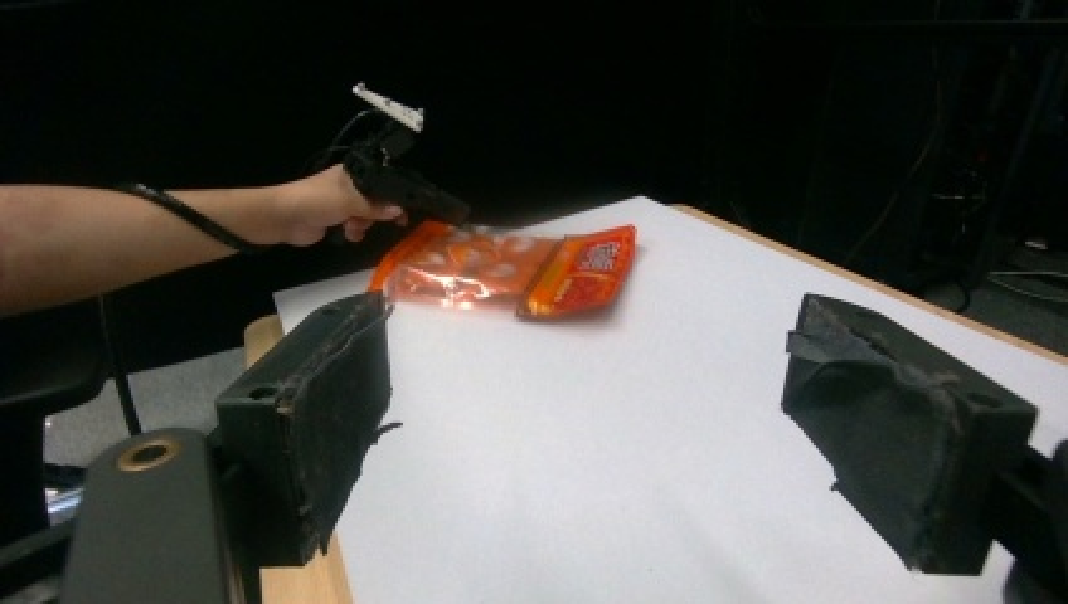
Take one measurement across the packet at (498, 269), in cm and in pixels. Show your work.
True span ≈ 25.9 cm
Opposite edges: (379, 266), (626, 273)
Span in pixels = √((626 - 379)² + (273 - 266)²) = 247 px
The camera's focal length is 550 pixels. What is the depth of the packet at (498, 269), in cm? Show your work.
Distance from the camera = focal length × true span / span in pixels = 550 × 25.9 / 247 = 57.7 cm
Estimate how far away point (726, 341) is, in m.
0.460
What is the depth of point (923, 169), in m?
1.374
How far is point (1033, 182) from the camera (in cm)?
177.7
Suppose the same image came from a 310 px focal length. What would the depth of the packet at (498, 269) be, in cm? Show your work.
Distance from the camera = focal length × true span / span in pixels = 310 × 25.9 / 247 = 32.5 cm
